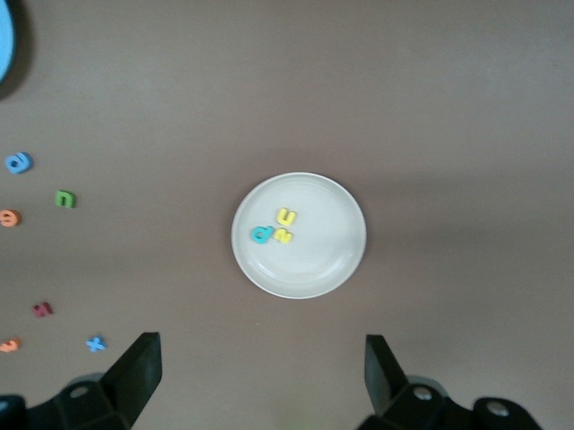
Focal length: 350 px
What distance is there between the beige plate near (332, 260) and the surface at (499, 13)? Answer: I get 41.2 centimeters.
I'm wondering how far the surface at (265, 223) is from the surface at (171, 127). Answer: About 19.4 centimeters.
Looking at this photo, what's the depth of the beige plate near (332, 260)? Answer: Around 54.5 centimeters.
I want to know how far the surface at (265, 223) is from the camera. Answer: Estimated at 52.8 centimeters.
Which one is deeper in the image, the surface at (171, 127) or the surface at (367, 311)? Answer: The more distant is the surface at (367, 311).
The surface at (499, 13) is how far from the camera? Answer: Close to 46.3 centimeters.
